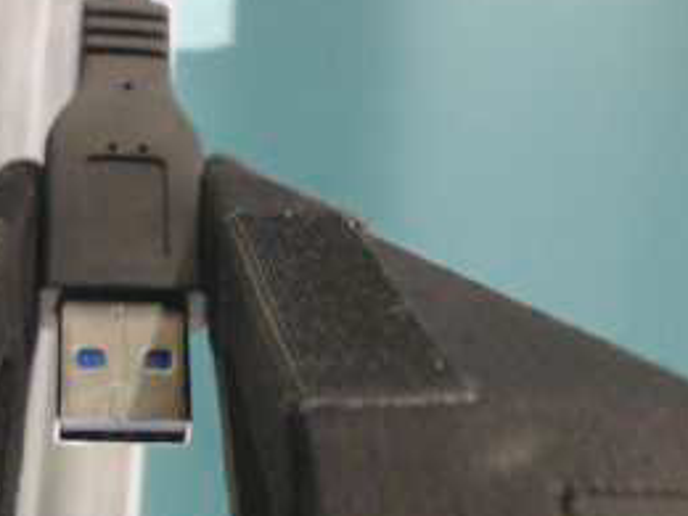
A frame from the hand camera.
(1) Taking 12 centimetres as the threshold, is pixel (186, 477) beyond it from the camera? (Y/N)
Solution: Y
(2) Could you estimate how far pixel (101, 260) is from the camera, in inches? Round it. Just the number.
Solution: 6
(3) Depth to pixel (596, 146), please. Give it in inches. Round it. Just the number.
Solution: 11
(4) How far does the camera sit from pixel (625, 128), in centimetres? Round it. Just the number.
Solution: 28
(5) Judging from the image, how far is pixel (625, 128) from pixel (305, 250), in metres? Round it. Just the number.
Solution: 0.17
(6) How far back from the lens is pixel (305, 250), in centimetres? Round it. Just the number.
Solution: 12
